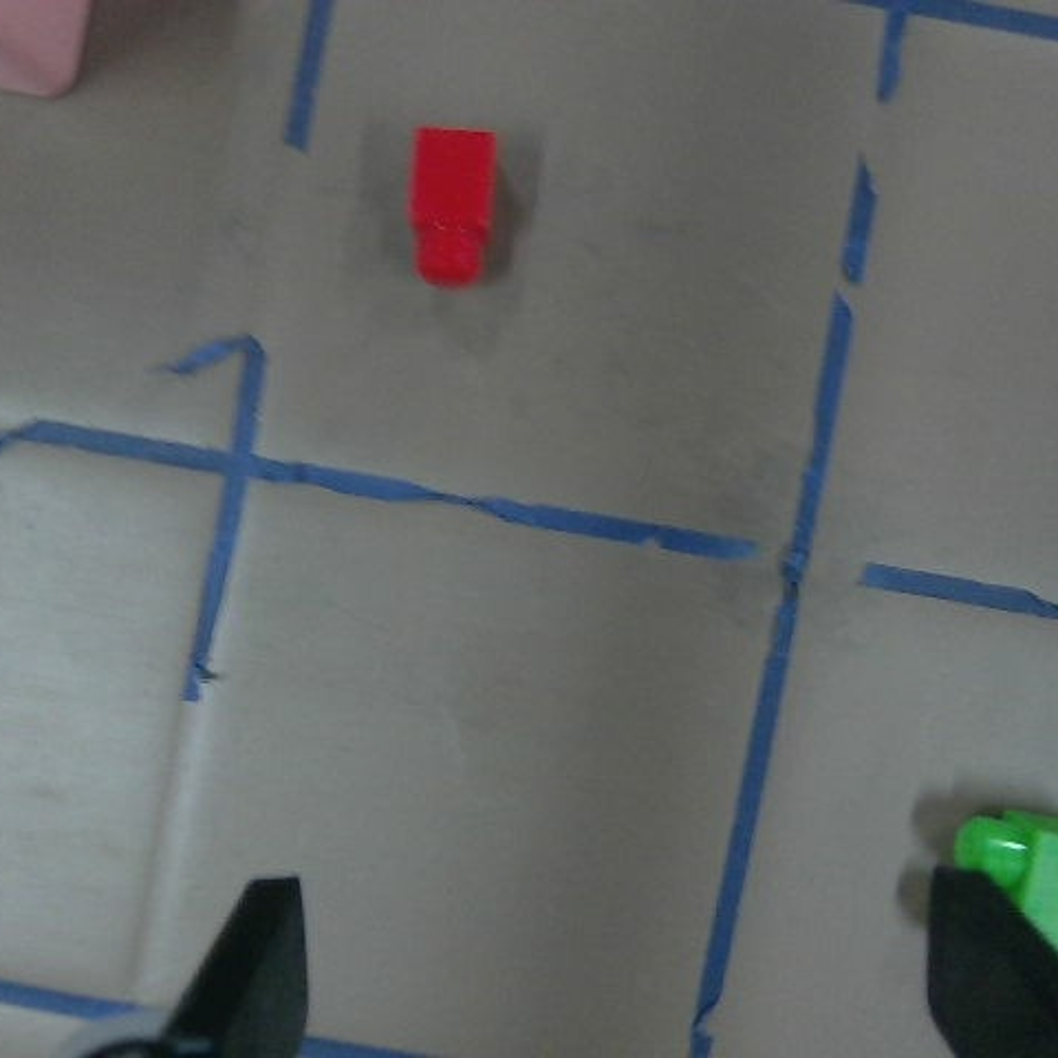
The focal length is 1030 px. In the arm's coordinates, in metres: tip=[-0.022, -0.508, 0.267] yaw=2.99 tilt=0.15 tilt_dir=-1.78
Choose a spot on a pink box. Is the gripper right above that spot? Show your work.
Pink box: at (18, 45)
Going straight down, the gripper lands at: (562, 688)
Gap right in the image ≈ -0.195 m
Gap up in the image ≈ 0.248 m
Image right, in the arm's axes = (cos(yaw), sin(yaw)) = (cos(2.99), sin(2.99)) = (-0.989, 0.151)
Image up, in the arm's axes = (-sin(yaw), cos(yaw)) = (-0.151, -0.989)
Move = gap right · image right + gap up · image up = -0.195 · (-0.989, 0.151) + 0.248 · (-0.151, -0.989) = (0.155, -0.275) m
Target = tip + move = (-0.022, -0.508) + (0.155, -0.275) = (0.133, -0.783) m
Distance to move = √(0.155² + (-0.275)²) = 0.316 m
Lined up (within 0.02 m)? 0.316 ≥ 0.02, so no
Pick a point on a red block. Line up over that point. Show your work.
Red block: at (455, 159)
Going straight down, the gripper lands at: (562, 688)
Gap right in the image ≈ -0.037 m
Gap up in the image ≈ 0.210 m
Image right, in the arm's axes = (cos(yaw), sin(yaw)) = (cos(2.99), sin(2.99)) = (-0.989, 0.151)
Image up, in the arm's axes = (-sin(yaw), cos(yaw)) = (-0.151, -0.989)
Move = gap right · image right + gap up · image up = -0.037 · (-0.989, 0.151) + 0.210 · (-0.151, -0.989) = (0.005, -0.213) m
Target = tip + move = (-0.022, -0.508) + (0.005, -0.213) = (-0.017, -0.721) m
Distance to move = √(0.005² + (-0.213)²) = 0.213 m
Lined up before moving (within 0.02 m)? 0.213 ≥ 0.02, so no
